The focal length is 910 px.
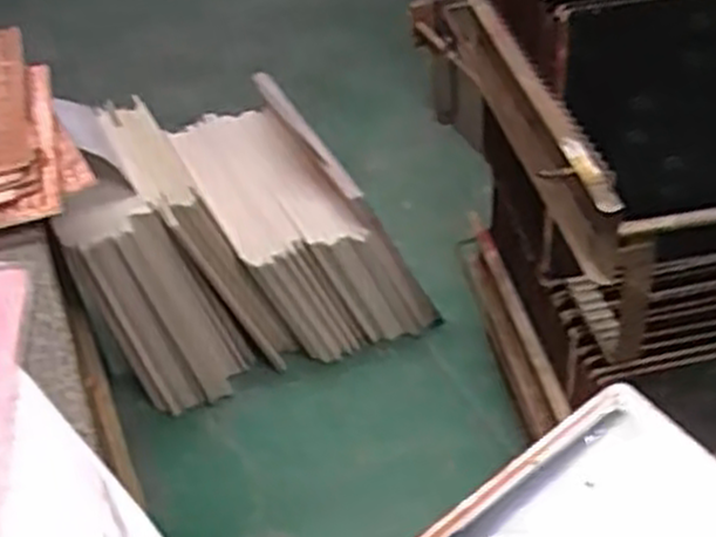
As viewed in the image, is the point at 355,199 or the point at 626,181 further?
the point at 355,199

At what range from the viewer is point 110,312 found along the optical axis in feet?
3.597

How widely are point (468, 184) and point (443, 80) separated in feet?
0.807

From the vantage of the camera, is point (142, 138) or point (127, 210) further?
point (142, 138)

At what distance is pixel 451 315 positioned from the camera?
131.5 cm

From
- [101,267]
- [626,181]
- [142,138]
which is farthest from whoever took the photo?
[142,138]

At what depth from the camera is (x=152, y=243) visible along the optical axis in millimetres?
1056

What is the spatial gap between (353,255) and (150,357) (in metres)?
0.290

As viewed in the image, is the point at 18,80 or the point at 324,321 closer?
the point at 18,80

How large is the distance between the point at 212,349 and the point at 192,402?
85 mm

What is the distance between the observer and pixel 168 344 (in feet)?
3.792

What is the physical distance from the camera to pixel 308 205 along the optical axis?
45.57 inches

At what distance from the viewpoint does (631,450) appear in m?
0.319

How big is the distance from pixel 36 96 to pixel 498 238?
557 millimetres

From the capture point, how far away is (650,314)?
2.935 ft

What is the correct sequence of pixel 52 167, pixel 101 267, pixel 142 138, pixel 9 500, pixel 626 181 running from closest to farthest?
pixel 9 500, pixel 52 167, pixel 626 181, pixel 101 267, pixel 142 138

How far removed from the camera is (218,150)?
1257 mm

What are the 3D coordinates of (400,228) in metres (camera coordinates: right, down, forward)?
(0.070, -0.067, 1.528)

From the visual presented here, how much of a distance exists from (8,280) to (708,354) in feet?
2.079

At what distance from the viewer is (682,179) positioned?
89.9cm

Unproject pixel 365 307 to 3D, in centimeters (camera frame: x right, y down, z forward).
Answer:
(0.9, 5.3, 124.0)

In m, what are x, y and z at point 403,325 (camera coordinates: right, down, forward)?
(0.064, 0.080, 1.289)

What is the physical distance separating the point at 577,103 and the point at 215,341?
588 mm
